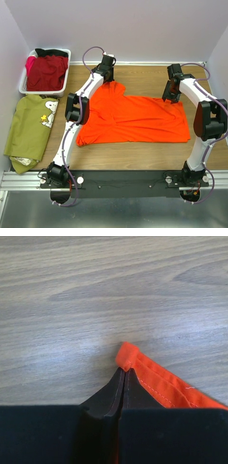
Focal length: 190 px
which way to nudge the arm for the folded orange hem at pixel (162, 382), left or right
Right.

